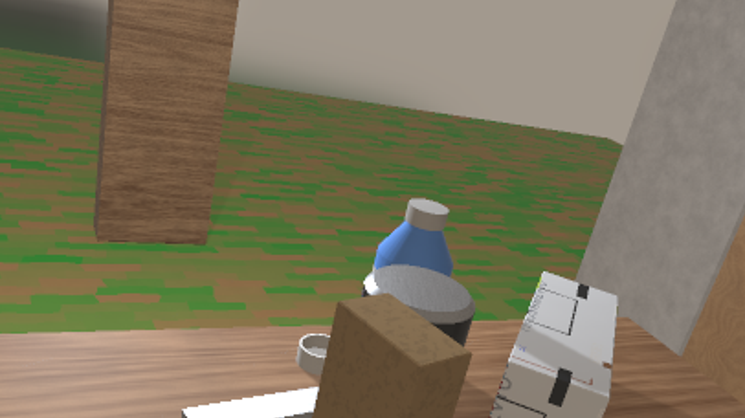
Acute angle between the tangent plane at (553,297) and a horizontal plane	0 degrees
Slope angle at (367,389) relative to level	90 degrees
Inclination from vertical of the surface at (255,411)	89 degrees
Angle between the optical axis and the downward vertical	71 degrees
